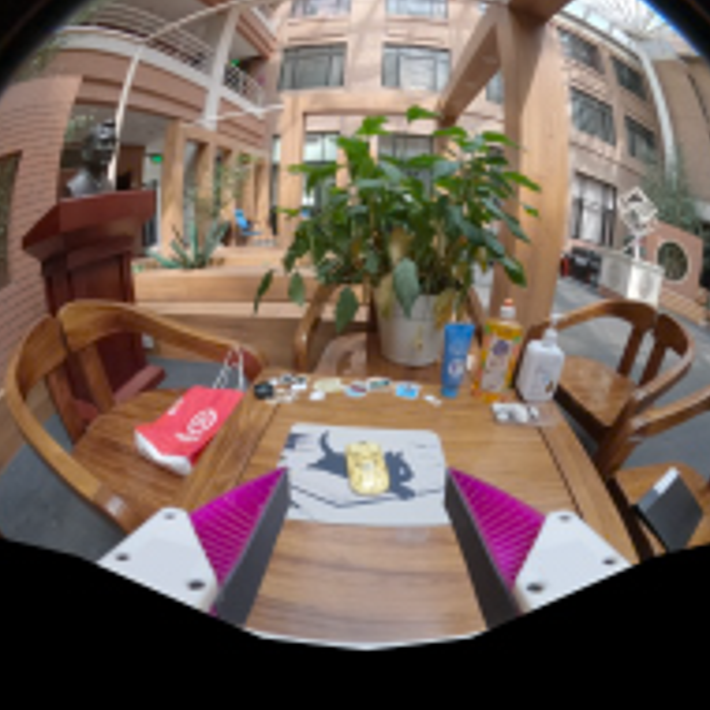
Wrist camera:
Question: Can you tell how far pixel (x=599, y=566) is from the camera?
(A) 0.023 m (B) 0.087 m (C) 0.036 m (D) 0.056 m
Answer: (D) 0.056 m

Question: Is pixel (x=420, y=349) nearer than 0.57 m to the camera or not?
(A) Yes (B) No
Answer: (B) No

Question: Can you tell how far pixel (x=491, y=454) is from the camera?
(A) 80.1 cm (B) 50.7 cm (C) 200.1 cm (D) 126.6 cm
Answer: (B) 50.7 cm

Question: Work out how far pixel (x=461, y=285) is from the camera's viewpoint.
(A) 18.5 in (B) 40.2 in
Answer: (B) 40.2 in

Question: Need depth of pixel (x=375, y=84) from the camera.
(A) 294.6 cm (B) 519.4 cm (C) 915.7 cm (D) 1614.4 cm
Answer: (B) 519.4 cm

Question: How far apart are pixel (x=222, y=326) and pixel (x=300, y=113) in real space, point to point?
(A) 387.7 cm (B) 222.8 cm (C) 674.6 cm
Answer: (A) 387.7 cm

